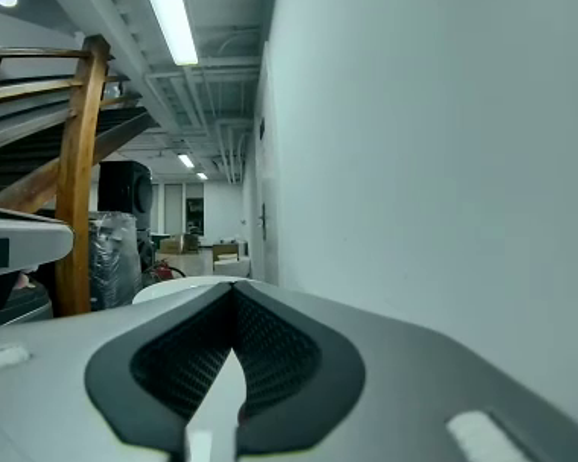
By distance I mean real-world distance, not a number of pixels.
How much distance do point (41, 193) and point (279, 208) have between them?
1312 millimetres

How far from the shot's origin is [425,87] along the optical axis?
0.244 meters

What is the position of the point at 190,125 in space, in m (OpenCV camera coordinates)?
(-1.316, -1.419, 2.672)

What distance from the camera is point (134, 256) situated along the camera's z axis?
1747mm

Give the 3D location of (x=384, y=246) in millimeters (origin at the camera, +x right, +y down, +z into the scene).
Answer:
(161, 30, 396)

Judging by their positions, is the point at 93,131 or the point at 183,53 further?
the point at 183,53

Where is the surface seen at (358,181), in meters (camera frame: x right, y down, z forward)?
(0.140, -0.094, 0.453)

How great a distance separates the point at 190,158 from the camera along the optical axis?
332.2cm

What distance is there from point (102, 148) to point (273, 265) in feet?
5.250

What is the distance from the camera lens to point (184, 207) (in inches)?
155.14

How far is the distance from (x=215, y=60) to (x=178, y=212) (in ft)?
10.265

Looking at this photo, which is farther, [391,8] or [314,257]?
[314,257]

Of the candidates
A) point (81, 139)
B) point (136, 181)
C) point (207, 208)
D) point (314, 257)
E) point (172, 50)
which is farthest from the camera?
point (207, 208)

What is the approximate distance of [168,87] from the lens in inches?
75.36

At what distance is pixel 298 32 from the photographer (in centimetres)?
60.4

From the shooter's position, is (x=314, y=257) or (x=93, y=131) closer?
(x=314, y=257)

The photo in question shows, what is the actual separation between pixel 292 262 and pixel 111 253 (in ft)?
4.521

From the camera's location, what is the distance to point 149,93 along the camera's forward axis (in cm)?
167.1

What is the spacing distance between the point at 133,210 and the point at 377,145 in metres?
2.529

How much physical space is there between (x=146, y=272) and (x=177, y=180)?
218.2 centimetres

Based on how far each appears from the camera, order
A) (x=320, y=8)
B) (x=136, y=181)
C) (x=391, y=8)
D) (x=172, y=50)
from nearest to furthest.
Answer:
(x=391, y=8) < (x=320, y=8) < (x=172, y=50) < (x=136, y=181)

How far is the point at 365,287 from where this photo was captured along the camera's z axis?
1.510 feet

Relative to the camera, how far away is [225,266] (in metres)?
3.846
